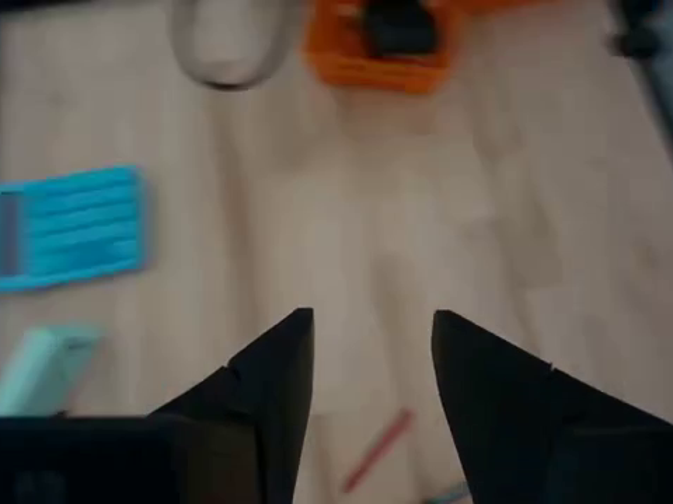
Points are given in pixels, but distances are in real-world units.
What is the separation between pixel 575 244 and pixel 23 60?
25.35 inches

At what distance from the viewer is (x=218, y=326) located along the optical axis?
43.1cm

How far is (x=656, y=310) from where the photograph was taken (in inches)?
16.87

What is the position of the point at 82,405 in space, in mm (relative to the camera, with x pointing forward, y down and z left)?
(412, 140, 232)

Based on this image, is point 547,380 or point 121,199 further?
point 121,199

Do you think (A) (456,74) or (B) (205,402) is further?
(A) (456,74)

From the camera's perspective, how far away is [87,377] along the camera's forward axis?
16.52 inches

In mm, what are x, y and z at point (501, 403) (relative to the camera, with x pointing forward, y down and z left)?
(72, 25, -27)

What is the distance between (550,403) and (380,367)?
36.5 centimetres

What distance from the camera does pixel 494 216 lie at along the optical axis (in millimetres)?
459

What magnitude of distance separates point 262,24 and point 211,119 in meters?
0.138

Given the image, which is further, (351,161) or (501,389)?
(351,161)

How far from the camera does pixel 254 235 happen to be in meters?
0.458

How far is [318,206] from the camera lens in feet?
1.529

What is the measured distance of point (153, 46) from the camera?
528mm

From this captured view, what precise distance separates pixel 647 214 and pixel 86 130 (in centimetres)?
60.0

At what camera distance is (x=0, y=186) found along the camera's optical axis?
452mm
